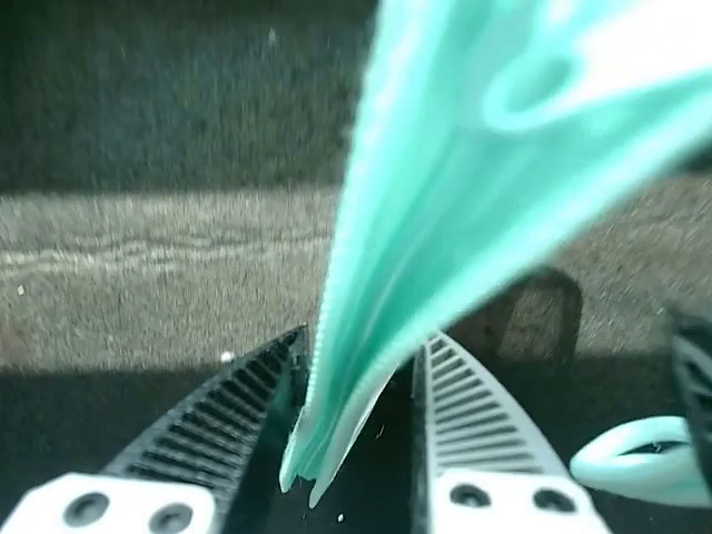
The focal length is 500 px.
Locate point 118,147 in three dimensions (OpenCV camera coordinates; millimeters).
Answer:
(-100, -50, 225)

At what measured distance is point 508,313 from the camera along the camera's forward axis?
246 mm

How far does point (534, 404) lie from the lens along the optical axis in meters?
0.250

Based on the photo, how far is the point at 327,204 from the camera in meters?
0.235

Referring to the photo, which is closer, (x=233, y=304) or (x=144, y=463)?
(x=144, y=463)

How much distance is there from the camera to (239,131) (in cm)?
23.0

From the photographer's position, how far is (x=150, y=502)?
7.2 centimetres

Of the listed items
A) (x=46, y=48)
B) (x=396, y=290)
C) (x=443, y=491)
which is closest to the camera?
(x=443, y=491)

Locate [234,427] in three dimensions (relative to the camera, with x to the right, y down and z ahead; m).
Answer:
(-0.020, 0.031, 0.094)

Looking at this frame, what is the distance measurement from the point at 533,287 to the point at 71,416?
22.6 cm

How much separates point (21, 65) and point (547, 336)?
271 millimetres

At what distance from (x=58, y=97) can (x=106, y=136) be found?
0.026 metres

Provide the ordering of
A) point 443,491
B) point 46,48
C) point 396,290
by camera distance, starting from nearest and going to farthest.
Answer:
point 443,491
point 396,290
point 46,48

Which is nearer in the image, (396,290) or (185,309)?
(396,290)

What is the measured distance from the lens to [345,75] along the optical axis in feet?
0.760

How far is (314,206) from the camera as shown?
235 millimetres

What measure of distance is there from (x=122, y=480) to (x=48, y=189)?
0.623 ft

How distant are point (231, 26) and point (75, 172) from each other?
96 mm

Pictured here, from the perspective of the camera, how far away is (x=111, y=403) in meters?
0.236

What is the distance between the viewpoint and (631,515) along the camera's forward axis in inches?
9.93

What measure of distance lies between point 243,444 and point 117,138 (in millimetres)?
180

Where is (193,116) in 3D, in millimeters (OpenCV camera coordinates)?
(-68, -65, 228)

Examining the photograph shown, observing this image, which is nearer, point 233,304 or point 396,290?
point 396,290
